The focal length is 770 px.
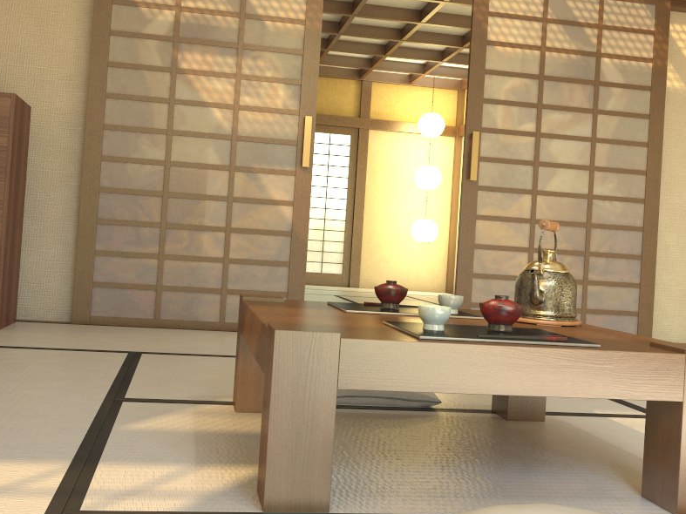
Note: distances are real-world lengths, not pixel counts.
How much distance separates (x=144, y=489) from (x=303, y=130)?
10.6 feet

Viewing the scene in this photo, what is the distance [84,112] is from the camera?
4413mm

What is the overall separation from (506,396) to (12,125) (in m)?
2.75

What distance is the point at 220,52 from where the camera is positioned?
4.46m

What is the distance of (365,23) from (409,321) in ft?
23.2

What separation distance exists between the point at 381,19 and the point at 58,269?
4.75 meters

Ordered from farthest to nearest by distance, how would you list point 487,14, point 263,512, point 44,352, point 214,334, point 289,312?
point 487,14, point 214,334, point 44,352, point 289,312, point 263,512

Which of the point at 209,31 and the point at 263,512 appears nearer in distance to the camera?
the point at 263,512

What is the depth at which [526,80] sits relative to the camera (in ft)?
15.9

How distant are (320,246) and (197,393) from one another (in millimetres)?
8155

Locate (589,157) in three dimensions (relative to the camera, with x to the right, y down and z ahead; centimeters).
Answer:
(156, -63, 494)

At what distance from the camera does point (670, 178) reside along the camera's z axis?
203 inches

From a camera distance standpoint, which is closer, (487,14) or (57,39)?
(57,39)

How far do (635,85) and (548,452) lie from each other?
353 cm

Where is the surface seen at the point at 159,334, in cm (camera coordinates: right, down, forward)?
(-98, 41, 411)

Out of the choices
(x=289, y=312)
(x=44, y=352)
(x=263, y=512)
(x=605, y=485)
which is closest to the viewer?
(x=263, y=512)

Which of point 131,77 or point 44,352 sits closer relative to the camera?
point 44,352

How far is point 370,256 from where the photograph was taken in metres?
10.9

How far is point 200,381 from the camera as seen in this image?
111 inches

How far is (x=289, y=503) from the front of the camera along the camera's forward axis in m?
1.50

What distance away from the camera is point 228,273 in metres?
4.50

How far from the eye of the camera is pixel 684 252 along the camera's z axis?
519 cm

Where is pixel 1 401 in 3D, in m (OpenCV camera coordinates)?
(-1.01, 0.43, 2.26)
